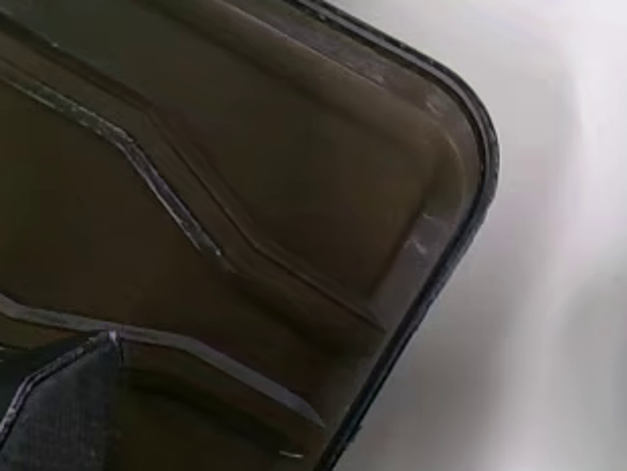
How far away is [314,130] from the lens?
0.356ft

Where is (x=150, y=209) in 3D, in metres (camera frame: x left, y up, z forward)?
(0.022, 0.003, 0.107)

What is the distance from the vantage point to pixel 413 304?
0.106m

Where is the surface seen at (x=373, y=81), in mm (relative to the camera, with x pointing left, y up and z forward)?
(-8, 20, 109)

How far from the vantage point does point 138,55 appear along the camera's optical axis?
0.359 ft

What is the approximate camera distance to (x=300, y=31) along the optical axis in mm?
117

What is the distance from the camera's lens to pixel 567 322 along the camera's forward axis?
0.364ft

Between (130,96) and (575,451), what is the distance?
77 mm

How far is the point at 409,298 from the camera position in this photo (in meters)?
0.106

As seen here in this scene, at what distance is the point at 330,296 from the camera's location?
0.105 m

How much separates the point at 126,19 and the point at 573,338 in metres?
0.078

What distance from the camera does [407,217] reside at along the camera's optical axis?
10.8 cm

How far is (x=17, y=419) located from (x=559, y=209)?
0.257 ft

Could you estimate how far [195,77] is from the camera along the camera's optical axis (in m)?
0.109

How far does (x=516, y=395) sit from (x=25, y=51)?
0.083 meters

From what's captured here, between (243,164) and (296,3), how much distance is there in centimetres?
2.6

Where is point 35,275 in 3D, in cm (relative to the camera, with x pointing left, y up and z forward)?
(3.7, -0.5, 10.5)

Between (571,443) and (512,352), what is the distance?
15 mm
